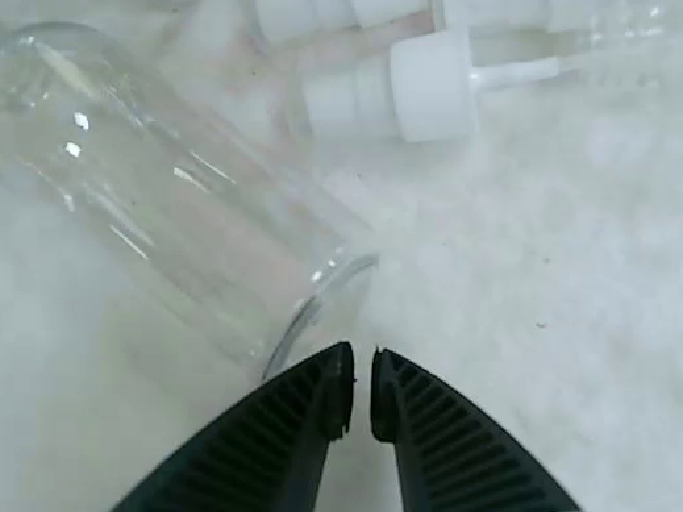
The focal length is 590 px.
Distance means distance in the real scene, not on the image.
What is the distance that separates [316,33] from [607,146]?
7.5cm

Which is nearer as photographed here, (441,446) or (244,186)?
(441,446)

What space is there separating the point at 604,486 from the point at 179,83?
0.462ft

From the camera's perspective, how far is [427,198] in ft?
0.462

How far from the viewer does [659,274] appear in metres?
0.128

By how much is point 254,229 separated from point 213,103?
0.035 meters

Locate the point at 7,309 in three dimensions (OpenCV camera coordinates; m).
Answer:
(-0.088, 0.014, 0.163)

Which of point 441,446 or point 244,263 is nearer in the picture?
point 441,446

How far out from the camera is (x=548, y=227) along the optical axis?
0.439 feet

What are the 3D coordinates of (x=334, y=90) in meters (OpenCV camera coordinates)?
(-0.001, -0.038, 0.137)

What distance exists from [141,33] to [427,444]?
0.126m

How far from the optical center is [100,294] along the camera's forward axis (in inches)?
6.24

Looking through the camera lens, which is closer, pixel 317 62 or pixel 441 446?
pixel 441 446

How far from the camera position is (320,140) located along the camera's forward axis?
146mm

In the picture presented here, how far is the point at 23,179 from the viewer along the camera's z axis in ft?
0.535

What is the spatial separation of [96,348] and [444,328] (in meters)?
0.089

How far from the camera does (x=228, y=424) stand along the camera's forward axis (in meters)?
0.106

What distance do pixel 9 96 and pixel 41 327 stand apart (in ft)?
0.198

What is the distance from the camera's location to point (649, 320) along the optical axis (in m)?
0.127

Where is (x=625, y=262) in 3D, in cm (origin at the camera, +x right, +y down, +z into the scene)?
(6.4, 0.1, 12.9)

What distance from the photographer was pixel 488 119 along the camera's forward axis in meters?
0.138
